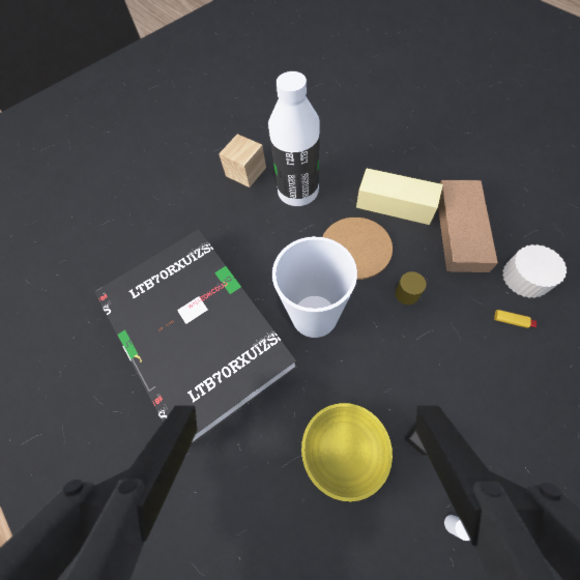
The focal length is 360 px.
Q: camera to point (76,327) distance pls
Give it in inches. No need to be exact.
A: It's 17 in away.
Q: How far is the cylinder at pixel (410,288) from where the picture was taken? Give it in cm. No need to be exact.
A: 40 cm from the camera.
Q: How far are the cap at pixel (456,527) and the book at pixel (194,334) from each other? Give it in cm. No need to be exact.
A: Straight line: 30 cm.
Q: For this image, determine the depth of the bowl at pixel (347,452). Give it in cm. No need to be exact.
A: 36 cm from the camera.
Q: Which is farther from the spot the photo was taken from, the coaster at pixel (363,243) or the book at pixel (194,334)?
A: The coaster is more distant.
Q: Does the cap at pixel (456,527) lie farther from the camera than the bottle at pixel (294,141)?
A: nope
